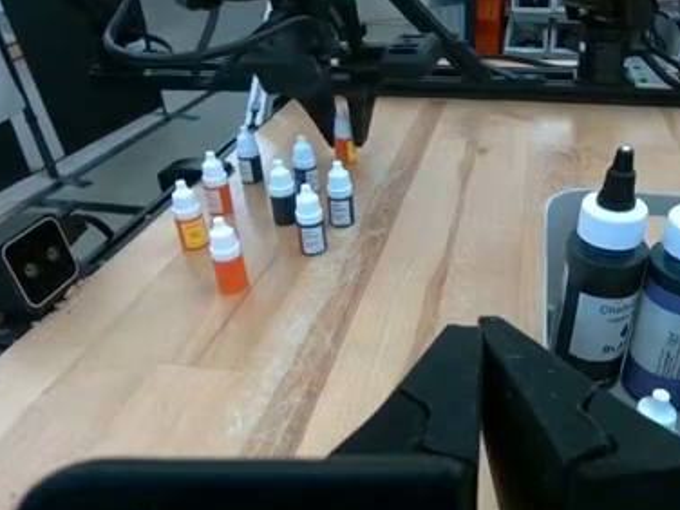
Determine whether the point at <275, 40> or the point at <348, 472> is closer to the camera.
point at <348, 472>
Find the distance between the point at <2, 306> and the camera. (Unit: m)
0.36
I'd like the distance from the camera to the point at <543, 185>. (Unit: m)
0.46
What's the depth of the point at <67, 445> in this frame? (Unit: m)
0.29
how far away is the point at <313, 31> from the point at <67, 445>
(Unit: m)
0.30
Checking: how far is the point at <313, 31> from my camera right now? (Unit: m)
0.42
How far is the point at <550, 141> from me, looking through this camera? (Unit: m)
0.54
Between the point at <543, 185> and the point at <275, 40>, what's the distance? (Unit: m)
0.24
